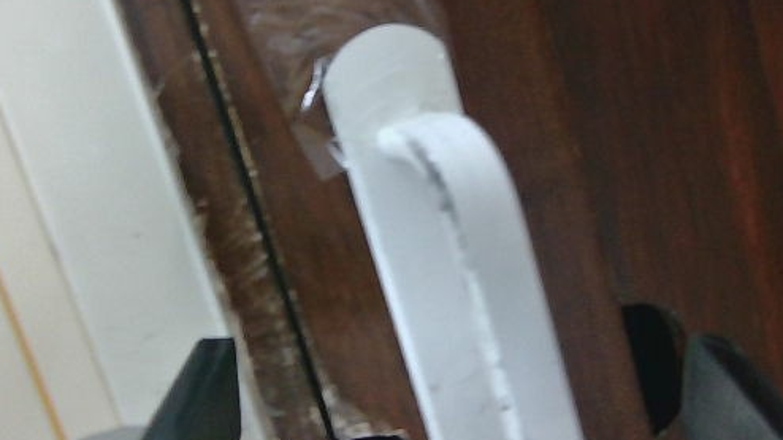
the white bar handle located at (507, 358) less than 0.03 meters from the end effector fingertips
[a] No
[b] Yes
b
